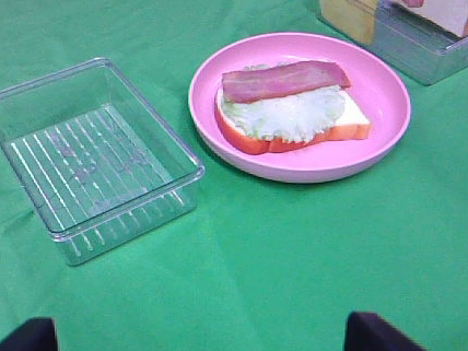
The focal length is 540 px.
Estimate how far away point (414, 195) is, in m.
0.48
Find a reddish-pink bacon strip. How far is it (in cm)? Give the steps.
Location: (291, 79)
Endpoints: (223, 89), (343, 71)
Apparent size = sqrt((343 - 223)**2 + (89 - 71)**2) = 121 px
Physical size ~ 12.3 cm
Depth = focal length * physical size / apparent size = 540 * 12.3 / 121 = 54.9 cm
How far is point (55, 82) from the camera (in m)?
0.52
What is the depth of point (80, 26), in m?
0.67
